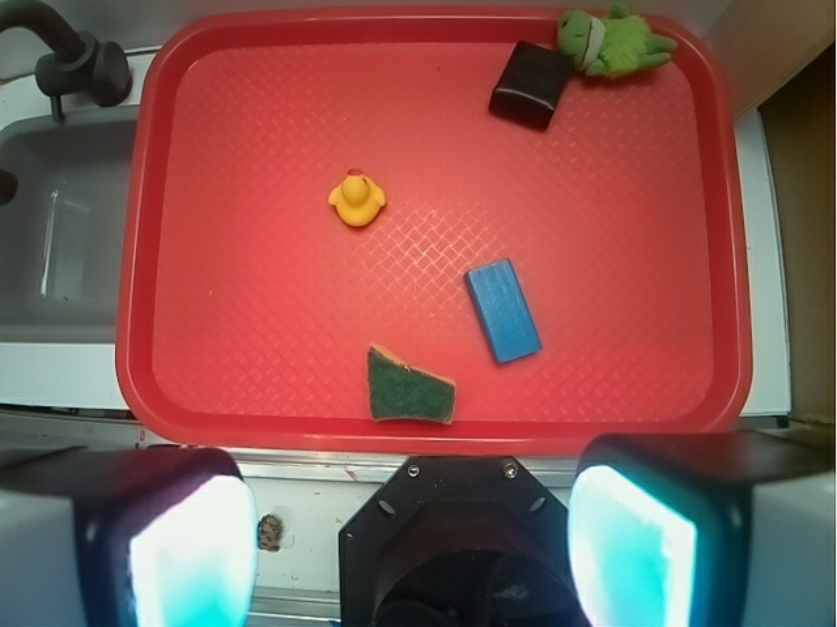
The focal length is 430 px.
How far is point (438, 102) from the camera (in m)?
0.305
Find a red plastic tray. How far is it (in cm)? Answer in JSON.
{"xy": [432, 433], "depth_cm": 27.3}
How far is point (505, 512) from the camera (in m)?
0.252
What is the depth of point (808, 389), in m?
0.271
